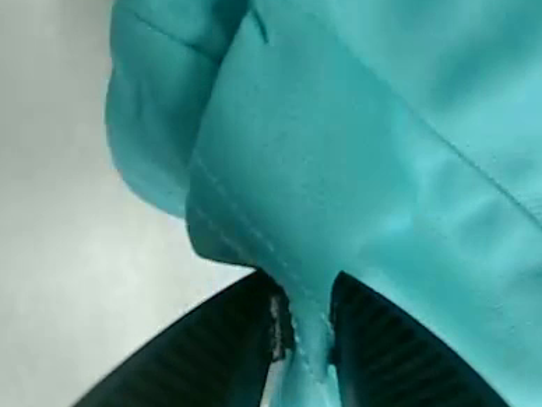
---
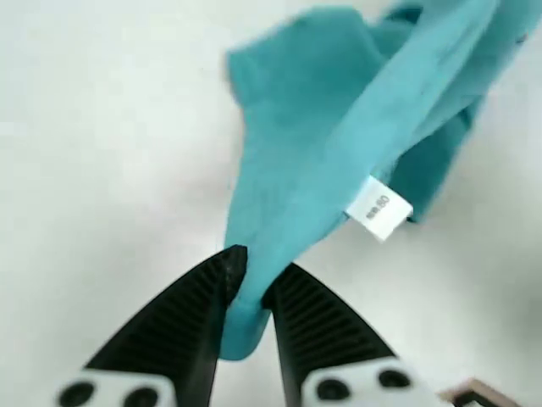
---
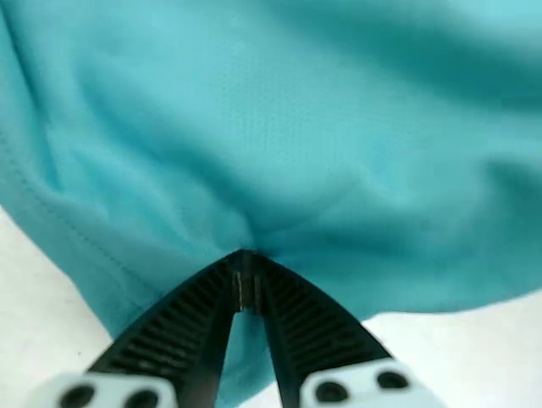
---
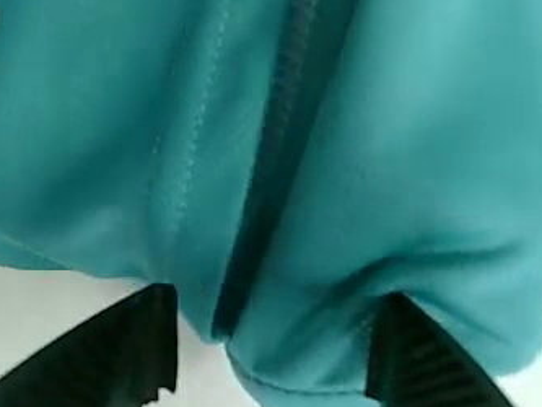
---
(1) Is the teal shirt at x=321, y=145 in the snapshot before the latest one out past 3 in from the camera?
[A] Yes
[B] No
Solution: A
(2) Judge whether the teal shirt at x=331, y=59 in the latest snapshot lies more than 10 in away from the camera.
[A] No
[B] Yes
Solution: A
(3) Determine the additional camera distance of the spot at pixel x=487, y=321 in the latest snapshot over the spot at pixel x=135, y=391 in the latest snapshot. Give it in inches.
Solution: 1 in
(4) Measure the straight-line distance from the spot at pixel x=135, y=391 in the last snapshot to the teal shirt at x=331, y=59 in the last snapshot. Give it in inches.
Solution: 3 in
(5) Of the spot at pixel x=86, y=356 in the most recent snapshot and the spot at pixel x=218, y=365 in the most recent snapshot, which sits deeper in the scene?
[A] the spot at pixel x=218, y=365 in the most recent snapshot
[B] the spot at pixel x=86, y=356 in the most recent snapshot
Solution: A
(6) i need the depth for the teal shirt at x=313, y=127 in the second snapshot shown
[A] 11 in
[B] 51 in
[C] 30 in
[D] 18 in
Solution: A
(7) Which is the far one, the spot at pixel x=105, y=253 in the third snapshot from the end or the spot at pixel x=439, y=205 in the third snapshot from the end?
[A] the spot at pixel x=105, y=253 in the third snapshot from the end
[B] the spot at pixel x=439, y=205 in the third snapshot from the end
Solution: A
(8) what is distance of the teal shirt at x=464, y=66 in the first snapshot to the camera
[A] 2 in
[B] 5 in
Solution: B
